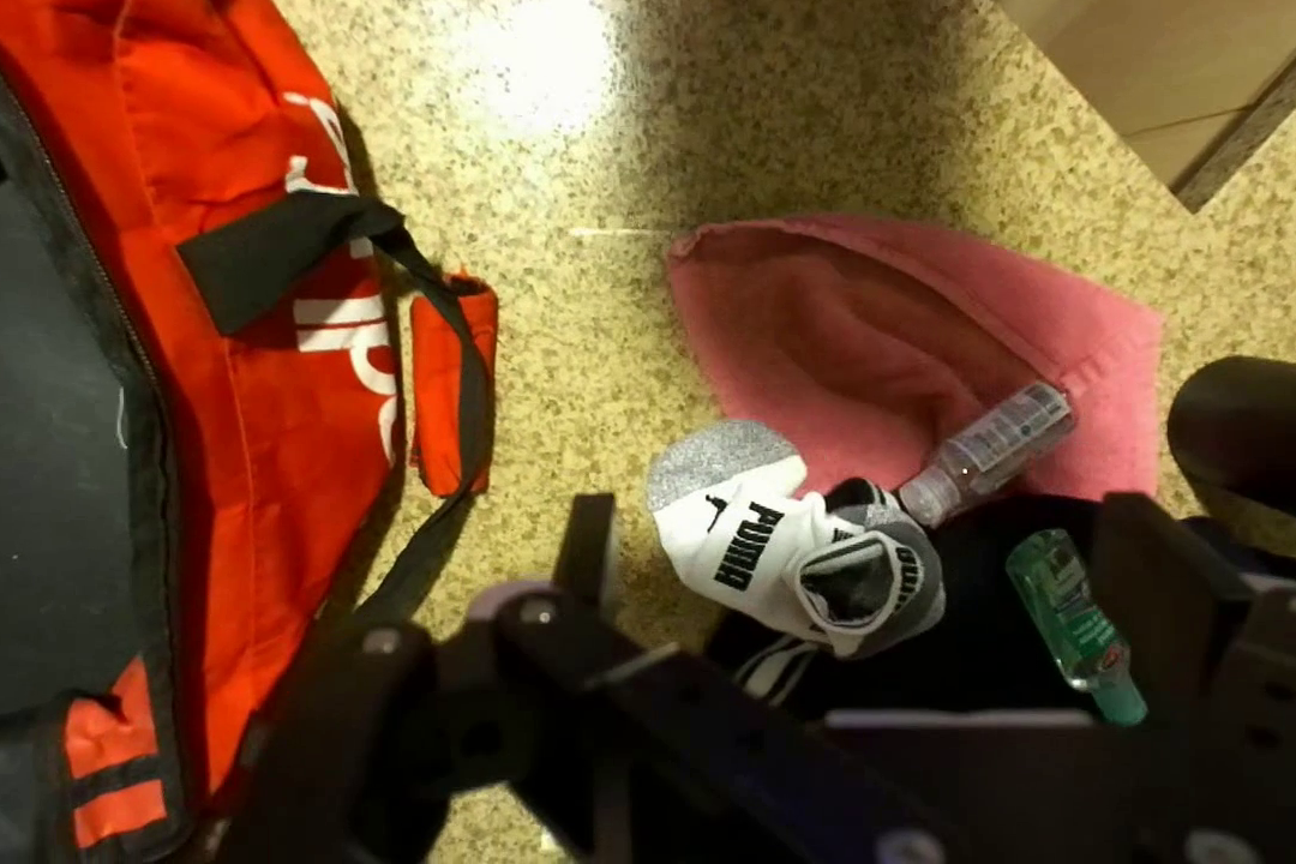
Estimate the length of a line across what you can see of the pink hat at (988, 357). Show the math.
Actual span ≈ 25.3 cm
Opposite edges: (692, 347), (1157, 363)
Span in the image = sqrt((1157 - 692)^2 + (363 - 347)^2) = 465 px
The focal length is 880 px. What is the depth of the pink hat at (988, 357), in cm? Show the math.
Depth = focal length * actual span / span in the image = 880 * 25.3 / 465 = 47.9 cm
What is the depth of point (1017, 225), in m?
0.464
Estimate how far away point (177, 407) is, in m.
0.305
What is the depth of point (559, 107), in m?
0.432
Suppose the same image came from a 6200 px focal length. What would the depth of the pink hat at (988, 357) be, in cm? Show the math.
Depth = focal length * actual span / span in the image = 6200 * 25.3 / 465 = 337.3 cm
